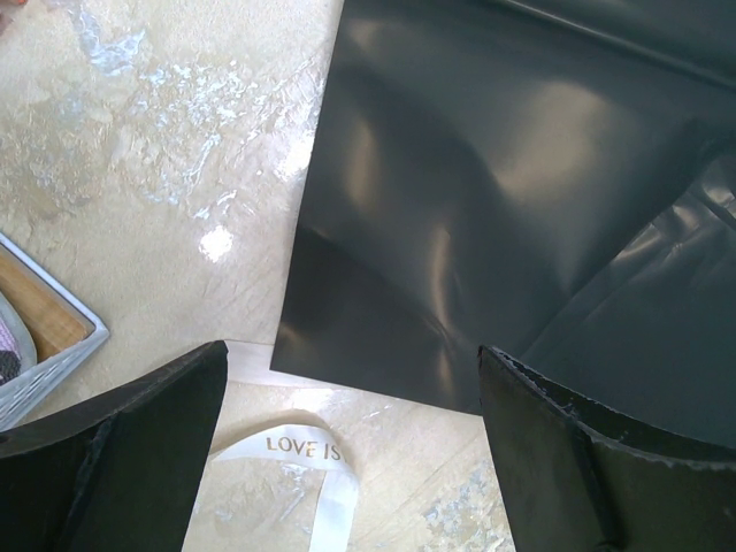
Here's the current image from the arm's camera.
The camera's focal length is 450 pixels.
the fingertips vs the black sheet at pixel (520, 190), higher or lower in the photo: Lower
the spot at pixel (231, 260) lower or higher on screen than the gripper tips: Higher
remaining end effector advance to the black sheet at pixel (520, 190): 156 mm
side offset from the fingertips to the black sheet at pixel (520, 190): Right: 103 mm
